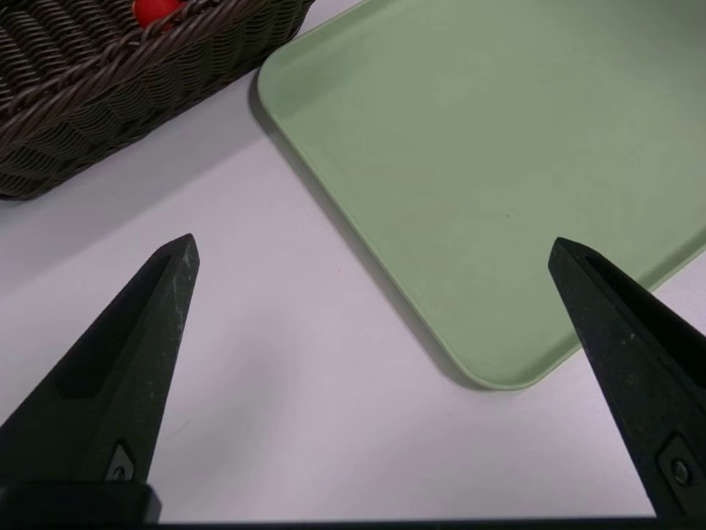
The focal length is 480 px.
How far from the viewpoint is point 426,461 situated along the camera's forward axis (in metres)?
0.263

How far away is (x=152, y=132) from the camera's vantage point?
31.7 centimetres

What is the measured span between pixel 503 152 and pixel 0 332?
33.5 centimetres

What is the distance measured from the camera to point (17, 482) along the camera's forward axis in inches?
2.34

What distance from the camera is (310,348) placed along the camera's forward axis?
279 mm

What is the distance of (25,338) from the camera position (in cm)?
27.6

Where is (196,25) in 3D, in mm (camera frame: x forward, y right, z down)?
(222, -74, -113)

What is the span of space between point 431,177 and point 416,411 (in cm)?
14.6

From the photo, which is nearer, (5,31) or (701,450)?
(701,450)

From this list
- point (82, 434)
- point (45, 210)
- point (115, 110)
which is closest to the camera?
point (82, 434)

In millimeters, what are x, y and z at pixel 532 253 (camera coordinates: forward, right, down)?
(297, 111, -7)

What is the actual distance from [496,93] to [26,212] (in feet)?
1.062

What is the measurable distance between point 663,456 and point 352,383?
0.662 ft

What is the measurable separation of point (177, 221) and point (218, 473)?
15.4cm

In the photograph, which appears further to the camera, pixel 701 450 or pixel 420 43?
pixel 420 43

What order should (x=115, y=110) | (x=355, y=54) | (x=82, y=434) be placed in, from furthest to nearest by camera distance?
(x=355, y=54)
(x=115, y=110)
(x=82, y=434)

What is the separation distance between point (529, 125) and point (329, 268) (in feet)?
0.550

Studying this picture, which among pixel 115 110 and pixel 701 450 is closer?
pixel 701 450

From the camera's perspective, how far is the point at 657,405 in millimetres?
84

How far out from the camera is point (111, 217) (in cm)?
29.9

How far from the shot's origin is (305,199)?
1.003 feet

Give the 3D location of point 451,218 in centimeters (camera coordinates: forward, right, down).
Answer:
(30.3, 6.2, -2.9)

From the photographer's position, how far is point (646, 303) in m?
0.095
